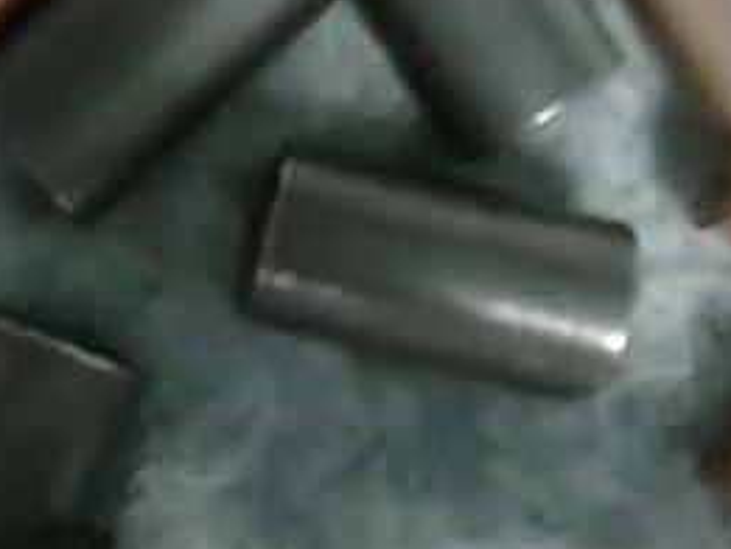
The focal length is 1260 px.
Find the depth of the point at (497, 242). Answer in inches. around 5 in
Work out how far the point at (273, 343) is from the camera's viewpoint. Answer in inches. around 5 in
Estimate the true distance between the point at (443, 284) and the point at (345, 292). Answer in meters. around 0.01 m
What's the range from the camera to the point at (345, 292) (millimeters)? around 116 mm
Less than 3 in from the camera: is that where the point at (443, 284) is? no
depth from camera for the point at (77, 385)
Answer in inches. around 5 in
